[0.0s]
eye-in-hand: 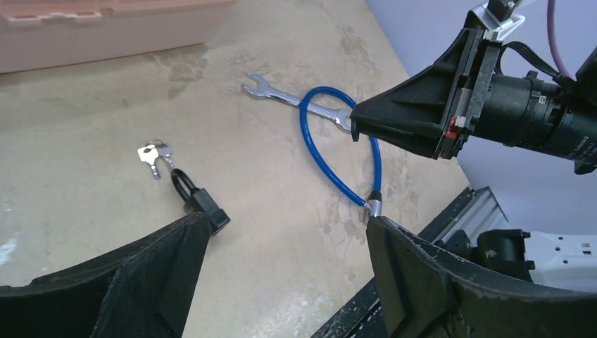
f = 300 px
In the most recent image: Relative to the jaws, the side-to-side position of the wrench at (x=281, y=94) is 2.6 centimetres left.
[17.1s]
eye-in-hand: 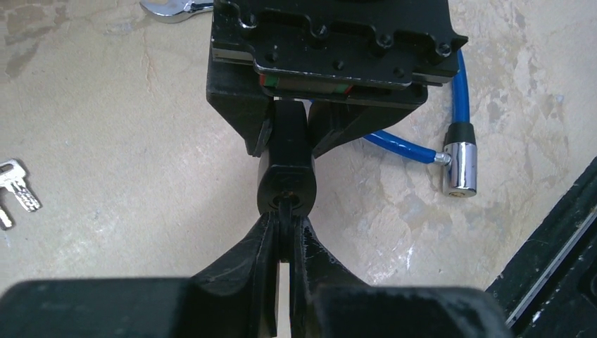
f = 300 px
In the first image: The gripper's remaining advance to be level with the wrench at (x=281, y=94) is 34.5 centimetres.
